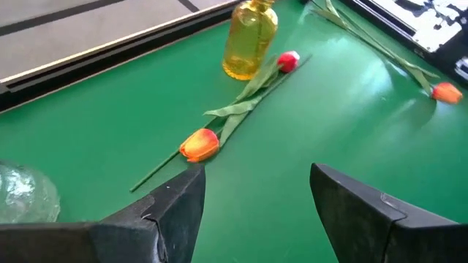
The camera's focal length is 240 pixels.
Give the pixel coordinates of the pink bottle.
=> pink bottle not found
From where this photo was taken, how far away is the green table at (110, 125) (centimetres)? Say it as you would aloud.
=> twenty-nine centimetres
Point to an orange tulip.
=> (199, 143)
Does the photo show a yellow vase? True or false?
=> true
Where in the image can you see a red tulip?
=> (288, 60)
